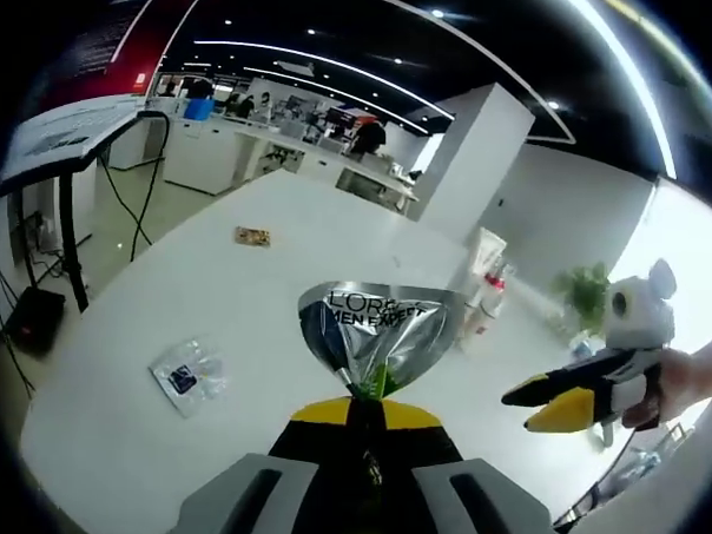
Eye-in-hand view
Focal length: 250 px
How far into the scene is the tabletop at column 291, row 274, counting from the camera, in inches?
14.6 in
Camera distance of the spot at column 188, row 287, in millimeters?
252 mm
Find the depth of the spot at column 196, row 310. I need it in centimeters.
23.1 cm
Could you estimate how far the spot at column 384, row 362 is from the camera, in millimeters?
110 mm
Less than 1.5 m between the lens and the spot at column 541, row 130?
no
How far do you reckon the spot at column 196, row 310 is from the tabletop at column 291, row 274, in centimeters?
16.3 cm
